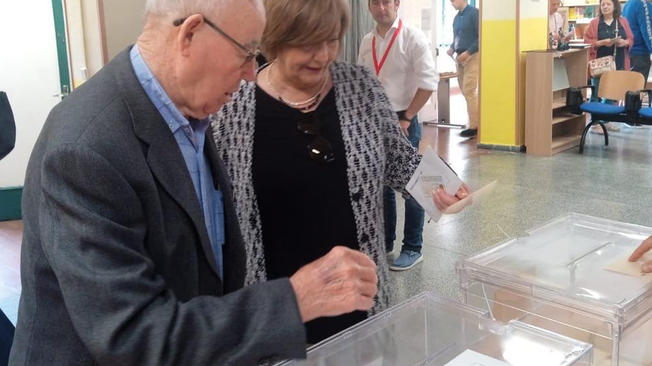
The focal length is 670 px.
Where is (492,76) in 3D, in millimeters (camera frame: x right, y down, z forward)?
(1912, -1227, 7757)

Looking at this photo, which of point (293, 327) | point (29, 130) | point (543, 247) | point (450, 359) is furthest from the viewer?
point (29, 130)

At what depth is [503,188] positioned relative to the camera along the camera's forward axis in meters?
6.09

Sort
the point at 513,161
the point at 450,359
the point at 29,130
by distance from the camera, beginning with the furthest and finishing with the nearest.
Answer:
1. the point at 513,161
2. the point at 29,130
3. the point at 450,359

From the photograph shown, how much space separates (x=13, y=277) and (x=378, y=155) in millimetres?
3378

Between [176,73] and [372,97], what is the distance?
35.9 inches

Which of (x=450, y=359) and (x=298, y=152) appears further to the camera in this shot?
(x=298, y=152)

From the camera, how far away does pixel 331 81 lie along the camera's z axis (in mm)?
1883

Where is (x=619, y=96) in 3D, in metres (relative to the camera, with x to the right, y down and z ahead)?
(3.18, -0.94, 7.39)

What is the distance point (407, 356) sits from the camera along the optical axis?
1.21m

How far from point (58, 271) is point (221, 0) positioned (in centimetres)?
47

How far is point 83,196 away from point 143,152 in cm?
12

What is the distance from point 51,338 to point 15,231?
15.9 ft

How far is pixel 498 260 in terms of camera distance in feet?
4.86

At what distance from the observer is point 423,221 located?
14.4 ft

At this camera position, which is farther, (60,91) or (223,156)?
(60,91)

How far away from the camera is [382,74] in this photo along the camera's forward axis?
452 cm

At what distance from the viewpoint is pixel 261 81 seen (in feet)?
6.09

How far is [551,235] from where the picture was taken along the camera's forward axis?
5.50 ft

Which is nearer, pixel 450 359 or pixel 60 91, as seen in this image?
pixel 450 359

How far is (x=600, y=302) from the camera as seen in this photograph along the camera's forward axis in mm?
1249

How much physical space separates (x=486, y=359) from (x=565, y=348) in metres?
0.13

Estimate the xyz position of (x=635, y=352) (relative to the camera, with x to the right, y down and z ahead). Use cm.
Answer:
(61, 33, 134)
